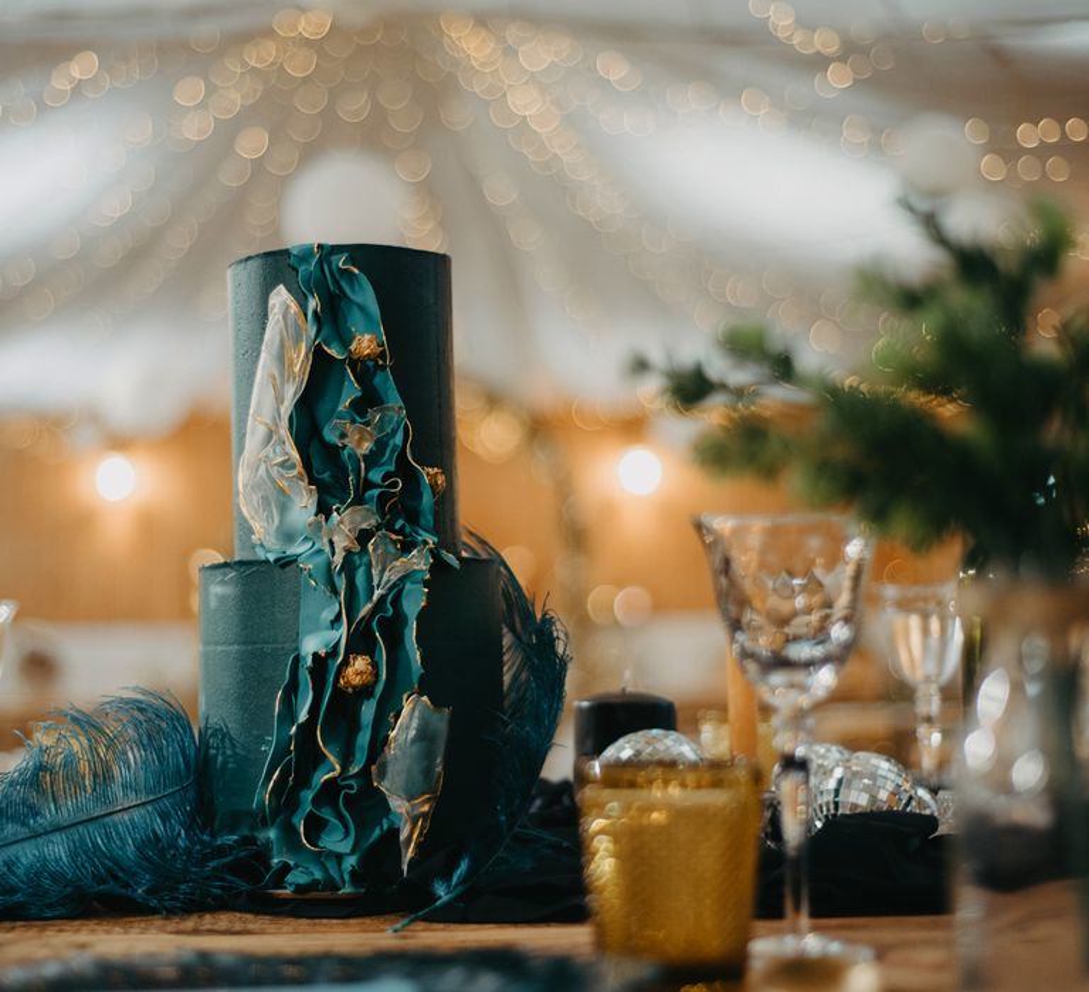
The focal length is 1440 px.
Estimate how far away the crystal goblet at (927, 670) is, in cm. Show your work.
Edges: (899, 584), (938, 786)
Physical size ~ 18.5 cm
Size in the image = sqrt((938 - 899)**2 + (786 - 584)**2) = 206 px
Distance from the camera = focal length * physical size / size in the image = 1440 * 18.5 / 206 = 129.3 cm
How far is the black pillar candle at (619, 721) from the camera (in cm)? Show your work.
Edges: (573, 739), (674, 704)
Physical size ~ 8.9 cm
Size in the image = sqrt((674 - 573)**2 + (739 - 704)**2) = 107 px
Distance from the camera = focal length * physical size / size in the image = 1440 * 8.9 / 107 = 119.8 cm
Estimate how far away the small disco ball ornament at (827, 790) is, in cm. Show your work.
Edges: (811, 744), (815, 833)
Physical size ~ 6.7 cm
Size in the image = sqrt((815 - 811)**2 + (833 - 744)**2) = 89 px
Distance from the camera = focal length * physical size / size in the image = 1440 * 6.7 / 89 = 108.4 cm
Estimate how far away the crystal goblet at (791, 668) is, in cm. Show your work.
Edges: (779, 515), (830, 953)
Physical size ~ 22.1 cm
Size in the image = sqrt((830 - 779)**2 + (953 - 515)**2) = 441 px
Distance from the camera = focal length * physical size / size in the image = 1440 * 22.1 / 441 = 72.2 cm
